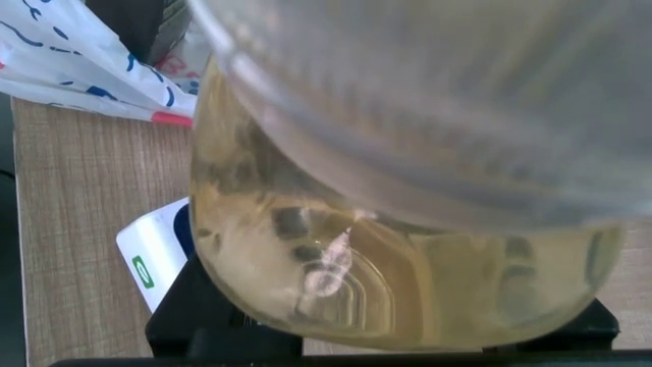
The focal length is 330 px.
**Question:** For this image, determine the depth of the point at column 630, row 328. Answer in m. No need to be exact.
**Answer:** 0.30

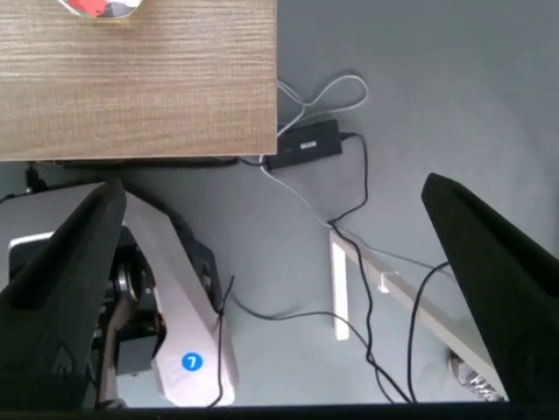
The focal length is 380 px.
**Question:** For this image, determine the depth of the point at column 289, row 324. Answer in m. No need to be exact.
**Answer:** 1.15

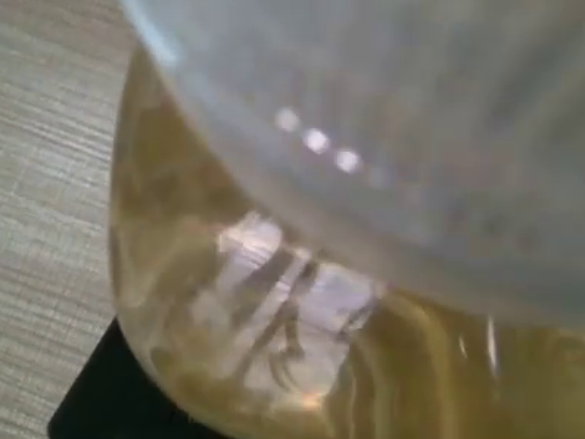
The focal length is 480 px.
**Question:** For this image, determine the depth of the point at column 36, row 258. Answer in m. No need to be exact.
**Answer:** 0.17

